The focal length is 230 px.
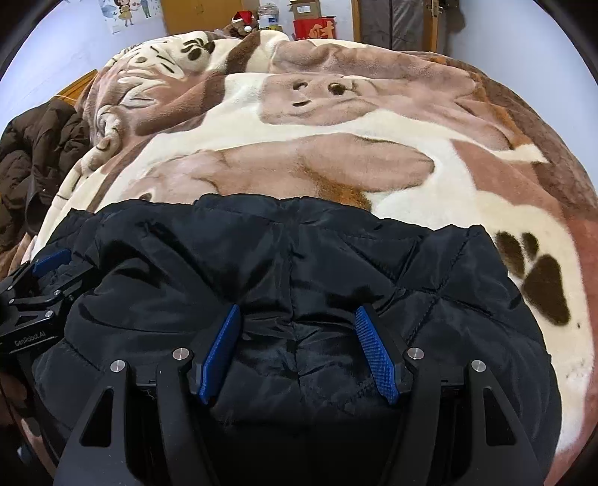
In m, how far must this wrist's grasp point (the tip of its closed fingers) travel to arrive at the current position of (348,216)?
0.07

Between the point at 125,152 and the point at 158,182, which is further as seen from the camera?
the point at 125,152

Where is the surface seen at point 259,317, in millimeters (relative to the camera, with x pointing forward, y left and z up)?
(120, 21, -36)

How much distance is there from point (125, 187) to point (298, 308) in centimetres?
36.3

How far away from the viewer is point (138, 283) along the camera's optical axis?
0.12m

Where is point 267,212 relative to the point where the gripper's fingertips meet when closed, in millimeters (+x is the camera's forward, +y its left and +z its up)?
(9, 20, 60)

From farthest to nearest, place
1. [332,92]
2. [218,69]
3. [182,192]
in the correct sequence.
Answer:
1. [218,69]
2. [332,92]
3. [182,192]

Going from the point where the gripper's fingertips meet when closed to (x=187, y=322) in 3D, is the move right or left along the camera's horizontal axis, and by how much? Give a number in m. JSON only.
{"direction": "left", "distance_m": 0.061}

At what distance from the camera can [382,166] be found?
0.22 metres

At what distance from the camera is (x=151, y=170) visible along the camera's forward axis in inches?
11.79

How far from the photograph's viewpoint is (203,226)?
5.06 inches

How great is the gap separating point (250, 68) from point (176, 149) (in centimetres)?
35.5

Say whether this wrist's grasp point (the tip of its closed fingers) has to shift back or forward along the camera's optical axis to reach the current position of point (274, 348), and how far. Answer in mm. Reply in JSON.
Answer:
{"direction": "back", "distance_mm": 22}

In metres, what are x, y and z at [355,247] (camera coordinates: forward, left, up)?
(0.127, -0.033, 0.002)

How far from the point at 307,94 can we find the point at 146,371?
44.8cm

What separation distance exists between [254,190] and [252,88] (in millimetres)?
310

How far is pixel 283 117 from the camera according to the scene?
12.87 inches

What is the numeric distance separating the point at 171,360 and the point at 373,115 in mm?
359

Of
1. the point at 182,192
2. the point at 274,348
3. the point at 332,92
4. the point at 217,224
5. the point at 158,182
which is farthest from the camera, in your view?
the point at 332,92

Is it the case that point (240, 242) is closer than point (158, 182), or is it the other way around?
point (240, 242)

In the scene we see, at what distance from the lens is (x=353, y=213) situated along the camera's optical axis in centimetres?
13.7

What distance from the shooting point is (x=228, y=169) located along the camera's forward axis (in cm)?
25.2

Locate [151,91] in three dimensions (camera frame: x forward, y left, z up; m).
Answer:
(0.368, 0.353, 0.381)

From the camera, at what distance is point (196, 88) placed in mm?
394

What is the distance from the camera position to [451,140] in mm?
237

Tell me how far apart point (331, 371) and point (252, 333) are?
0.04 metres

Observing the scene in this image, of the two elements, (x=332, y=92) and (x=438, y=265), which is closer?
(x=438, y=265)
